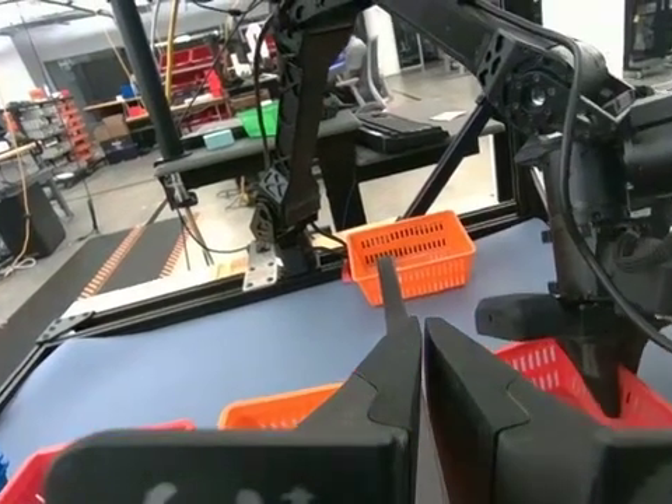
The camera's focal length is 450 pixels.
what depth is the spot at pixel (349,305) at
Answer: 58.2cm
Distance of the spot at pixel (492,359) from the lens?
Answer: 7.7cm
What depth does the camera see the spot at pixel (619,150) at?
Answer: 27.0cm
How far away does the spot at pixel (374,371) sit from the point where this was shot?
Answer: 7.4cm
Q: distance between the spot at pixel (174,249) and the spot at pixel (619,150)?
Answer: 314.8cm
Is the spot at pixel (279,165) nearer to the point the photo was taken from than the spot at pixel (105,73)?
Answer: Yes
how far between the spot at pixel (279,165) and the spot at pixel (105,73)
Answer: 454.0cm
